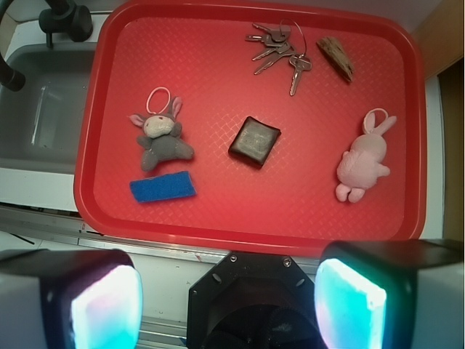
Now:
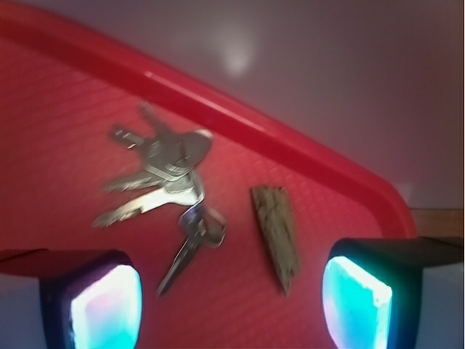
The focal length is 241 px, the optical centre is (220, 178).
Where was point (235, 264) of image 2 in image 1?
[321, 74]
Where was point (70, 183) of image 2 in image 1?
[238, 61]
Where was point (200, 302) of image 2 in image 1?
[311, 93]
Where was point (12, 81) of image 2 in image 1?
[197, 31]
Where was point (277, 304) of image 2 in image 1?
[349, 88]
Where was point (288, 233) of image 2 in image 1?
[341, 50]
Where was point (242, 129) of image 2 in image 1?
[302, 16]
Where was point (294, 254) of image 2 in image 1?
[348, 58]
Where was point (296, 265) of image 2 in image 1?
[350, 62]
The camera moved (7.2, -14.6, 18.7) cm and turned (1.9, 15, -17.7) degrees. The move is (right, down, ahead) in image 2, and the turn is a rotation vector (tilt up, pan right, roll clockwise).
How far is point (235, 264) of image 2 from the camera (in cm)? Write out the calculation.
In image 1: (321, 74)
Lens distortion: small
With the camera's turn undone = (321, 74) rotated by (-1.9, -15, 17.7) degrees = (275, 114)
Disparity in y = 114 − 264 = -150 px
Pixels from centre = 114 − 178 = -64 px
Depth = (focal length × move down − pixels from centre × move ahead) ÷ disparity = (241 × (-14.6) − (-64) × 18.7) ÷ (-150) = (-3518.6 − (-1196.8)) ÷ (-150) = -2321.8 ÷ (-150) = 15.5 cm
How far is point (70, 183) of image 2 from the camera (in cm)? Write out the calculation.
In image 1: (238, 61)
Lens distortion: too large to triangulate
Depth by eye ≈ 13.4 cm
